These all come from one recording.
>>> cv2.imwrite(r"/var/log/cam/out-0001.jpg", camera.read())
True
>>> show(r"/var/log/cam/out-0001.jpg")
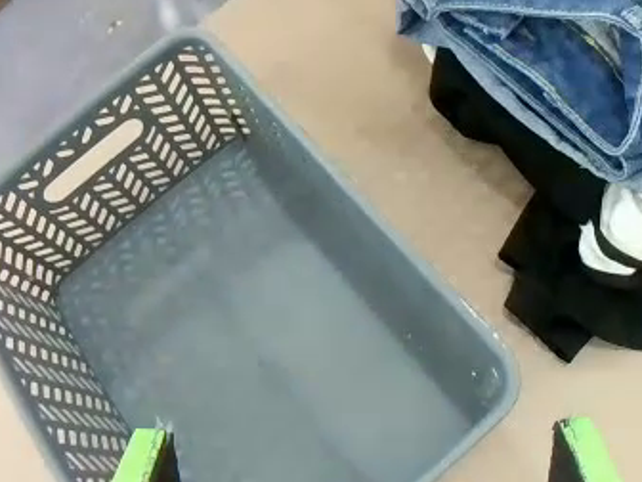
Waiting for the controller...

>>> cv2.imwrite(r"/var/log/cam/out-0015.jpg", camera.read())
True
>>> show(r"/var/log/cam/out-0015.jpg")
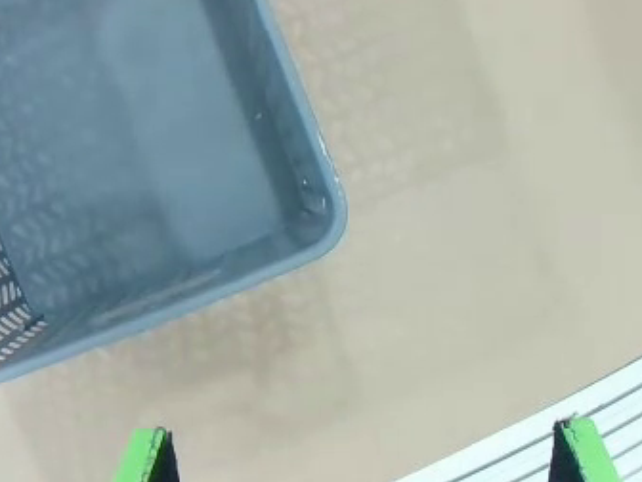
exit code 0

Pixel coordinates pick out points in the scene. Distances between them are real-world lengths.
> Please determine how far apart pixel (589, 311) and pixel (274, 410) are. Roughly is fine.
23 centimetres.
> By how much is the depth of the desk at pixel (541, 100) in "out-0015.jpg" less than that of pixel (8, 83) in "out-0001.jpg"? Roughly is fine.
134 centimetres.
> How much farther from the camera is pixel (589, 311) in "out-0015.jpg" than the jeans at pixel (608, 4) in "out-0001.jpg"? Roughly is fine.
13 centimetres.
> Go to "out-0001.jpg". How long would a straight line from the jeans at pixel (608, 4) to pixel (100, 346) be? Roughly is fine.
41 centimetres.
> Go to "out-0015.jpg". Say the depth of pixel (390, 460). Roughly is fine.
47 centimetres.
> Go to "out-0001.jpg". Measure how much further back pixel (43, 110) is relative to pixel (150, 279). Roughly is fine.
122 centimetres.
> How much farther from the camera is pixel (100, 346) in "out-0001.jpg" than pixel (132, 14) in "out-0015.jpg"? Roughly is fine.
6 centimetres.
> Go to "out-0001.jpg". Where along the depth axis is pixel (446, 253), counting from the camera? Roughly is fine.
47 centimetres.
